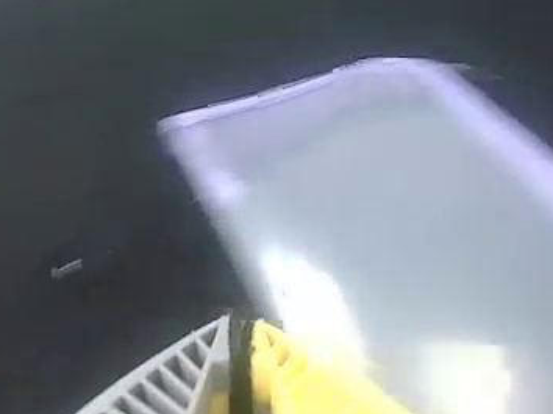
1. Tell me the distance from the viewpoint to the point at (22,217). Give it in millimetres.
342 mm
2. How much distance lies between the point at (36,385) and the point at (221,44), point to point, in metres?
0.201 m
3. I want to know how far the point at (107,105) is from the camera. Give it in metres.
0.381 m
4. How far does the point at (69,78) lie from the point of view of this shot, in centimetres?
40.5 cm
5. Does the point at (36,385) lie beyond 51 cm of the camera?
nope
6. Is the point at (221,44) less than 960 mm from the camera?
yep
